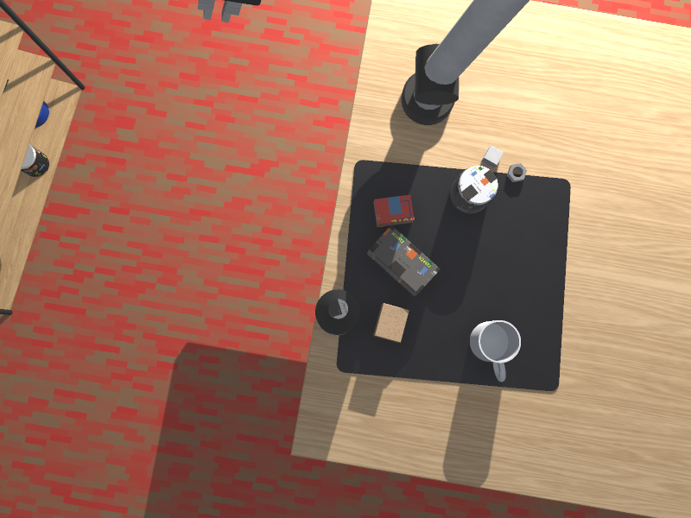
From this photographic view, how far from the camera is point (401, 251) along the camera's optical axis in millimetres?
1431

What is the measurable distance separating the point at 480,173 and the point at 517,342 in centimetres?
31.9

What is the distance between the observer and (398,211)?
147.6 centimetres

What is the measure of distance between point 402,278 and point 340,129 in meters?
0.916

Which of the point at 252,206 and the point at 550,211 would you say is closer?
the point at 550,211

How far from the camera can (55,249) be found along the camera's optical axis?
2181 millimetres

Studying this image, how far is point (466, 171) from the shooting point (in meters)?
1.428

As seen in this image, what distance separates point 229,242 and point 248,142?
0.293m

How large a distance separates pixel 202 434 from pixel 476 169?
3.780 ft

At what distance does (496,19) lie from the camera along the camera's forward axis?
3.547ft

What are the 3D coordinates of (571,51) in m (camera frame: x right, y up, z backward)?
(0.456, 0.419, -1.559)

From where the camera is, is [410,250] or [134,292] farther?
[134,292]

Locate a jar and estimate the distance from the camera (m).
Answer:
(473, 189), 1.425 m

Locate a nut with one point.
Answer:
(518, 167)

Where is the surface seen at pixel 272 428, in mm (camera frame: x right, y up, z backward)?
(-202, -470, -2139)

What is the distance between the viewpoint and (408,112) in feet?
4.949

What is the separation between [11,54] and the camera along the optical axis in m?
1.796

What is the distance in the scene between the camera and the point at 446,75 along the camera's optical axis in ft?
4.303

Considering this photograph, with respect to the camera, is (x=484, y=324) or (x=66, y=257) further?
(x=66, y=257)
